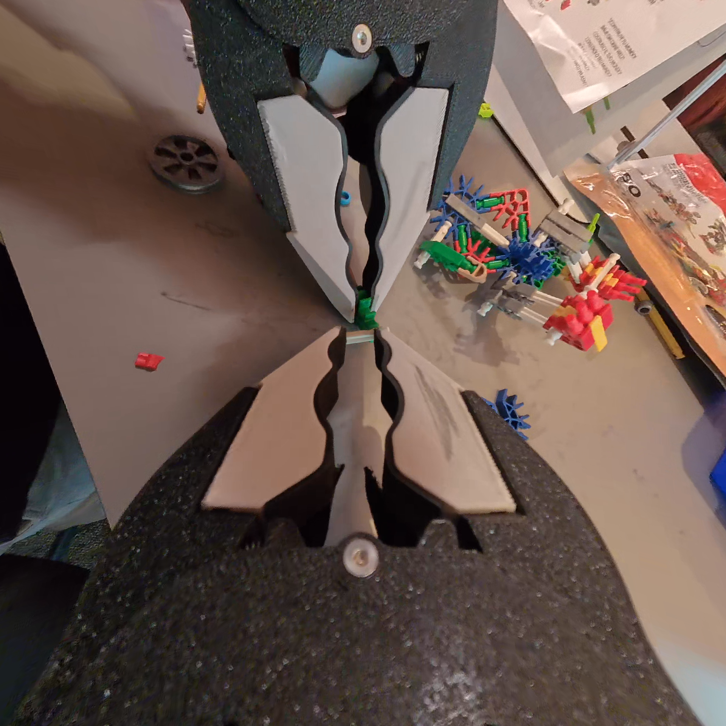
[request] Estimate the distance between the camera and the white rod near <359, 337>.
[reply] The depth is 0.16 m.
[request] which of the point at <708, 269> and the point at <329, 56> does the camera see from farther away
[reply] The farther one is the point at <708, 269>.
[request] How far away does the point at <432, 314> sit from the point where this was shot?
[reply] Estimated at 0.20 m.
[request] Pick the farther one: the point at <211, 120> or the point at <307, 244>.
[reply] The point at <211, 120> is the more distant one.
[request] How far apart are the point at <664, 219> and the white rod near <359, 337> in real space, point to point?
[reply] My estimate is 0.39 m.
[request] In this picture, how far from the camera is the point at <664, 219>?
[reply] I'd estimate 0.33 m.
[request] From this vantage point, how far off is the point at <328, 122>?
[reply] Approximately 0.10 m.
